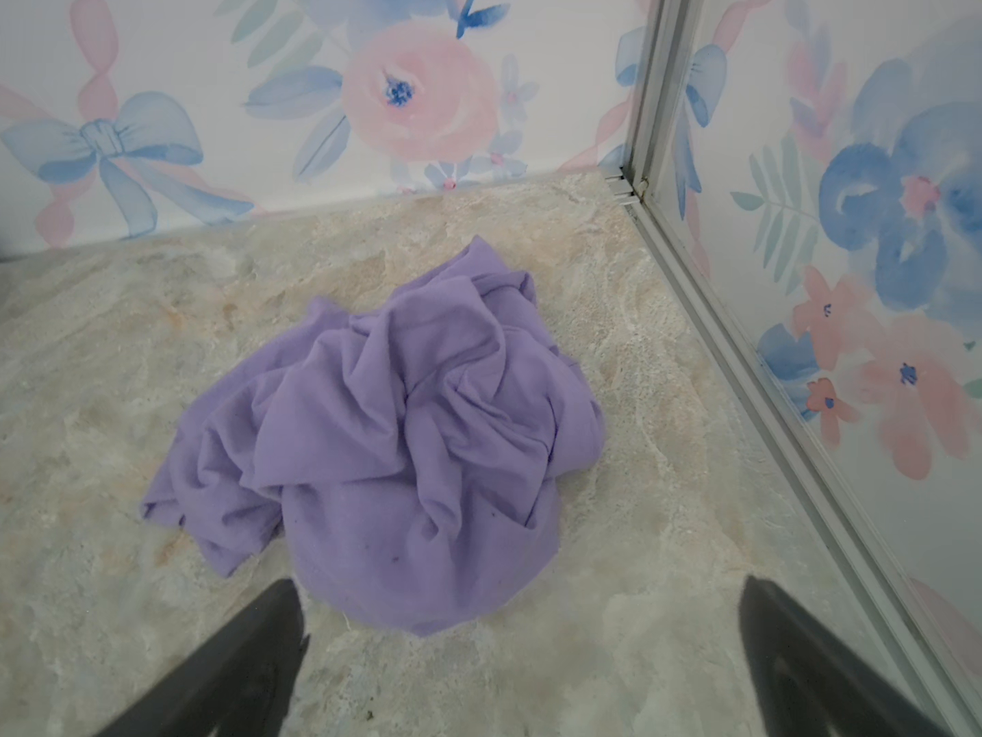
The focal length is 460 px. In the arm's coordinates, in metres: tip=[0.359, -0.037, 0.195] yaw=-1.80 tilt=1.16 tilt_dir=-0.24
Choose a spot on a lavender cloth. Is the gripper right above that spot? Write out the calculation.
Lavender cloth: pixel (390, 435)
Where the gripper would land: (516, 693)
Gap right in the image: about -0.063 m
Gap up in the image: about 0.093 m
Image right, in the arm's axes = (cos(yaw), sin(yaw)) = (cos(-1.80), sin(-1.80)) = (-0.227, -0.974)
Image up, in the arm's axes = (-sin(yaw), cos(yaw)) = (0.974, -0.227)
Move = gap right * image right + gap up * image up = -0.063 * (-0.227, -0.974) + 0.093 * (0.974, -0.227) = (0.105, 0.040) m
Goal = tip + move = (0.359, -0.037) + (0.105, 0.040) = (0.464, 0.003) m
Distance to move = sqrt(0.105^2 + 0.040^2) = 0.112 m
Lined up (within 0.02 m)? 0.112 >= 0.02, so no
